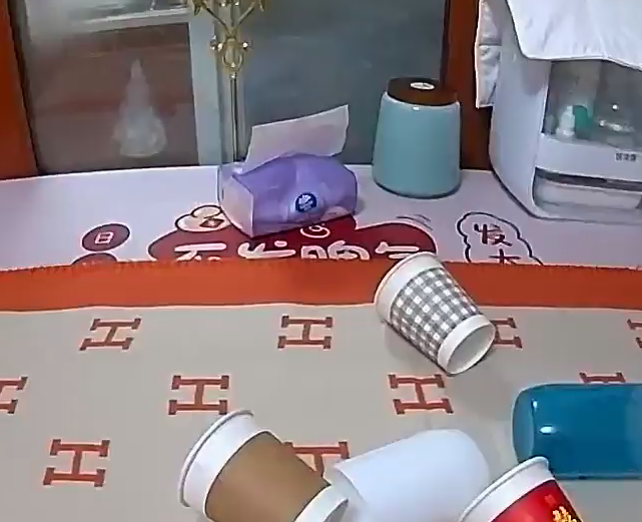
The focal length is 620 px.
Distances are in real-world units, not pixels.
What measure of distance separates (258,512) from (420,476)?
0.096 m

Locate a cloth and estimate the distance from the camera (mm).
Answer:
(610,29), 616 mm

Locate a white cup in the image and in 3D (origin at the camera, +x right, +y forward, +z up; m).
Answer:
[411, 491], at (0.053, 0.330, -0.129)

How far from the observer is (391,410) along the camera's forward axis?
0.455m

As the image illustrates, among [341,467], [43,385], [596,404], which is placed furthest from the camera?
[43,385]

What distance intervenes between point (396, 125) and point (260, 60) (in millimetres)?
225

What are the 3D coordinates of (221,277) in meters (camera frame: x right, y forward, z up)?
(-0.098, 0.606, -0.015)

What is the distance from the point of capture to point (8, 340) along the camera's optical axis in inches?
20.09

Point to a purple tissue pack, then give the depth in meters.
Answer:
[289,194], 0.674 meters

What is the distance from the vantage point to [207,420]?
439 mm

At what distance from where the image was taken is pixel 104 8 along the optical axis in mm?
761

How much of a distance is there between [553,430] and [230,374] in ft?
0.825

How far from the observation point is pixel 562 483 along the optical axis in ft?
1.298

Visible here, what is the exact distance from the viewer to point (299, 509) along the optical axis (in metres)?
0.314

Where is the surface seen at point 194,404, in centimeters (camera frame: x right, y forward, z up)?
(-9.6, 45.3, -10.8)

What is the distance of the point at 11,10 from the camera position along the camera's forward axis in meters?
0.736

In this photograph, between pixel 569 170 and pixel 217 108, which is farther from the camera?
pixel 217 108

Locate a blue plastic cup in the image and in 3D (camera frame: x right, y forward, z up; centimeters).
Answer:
[590, 430], at (18.6, 38.0, -10.8)

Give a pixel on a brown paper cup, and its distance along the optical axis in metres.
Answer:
(265, 491), 0.320 metres

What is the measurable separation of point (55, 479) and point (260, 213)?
36.2cm

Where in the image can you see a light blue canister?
(416, 137)

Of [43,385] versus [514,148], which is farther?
[514,148]

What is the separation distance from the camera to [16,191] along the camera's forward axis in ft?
2.602
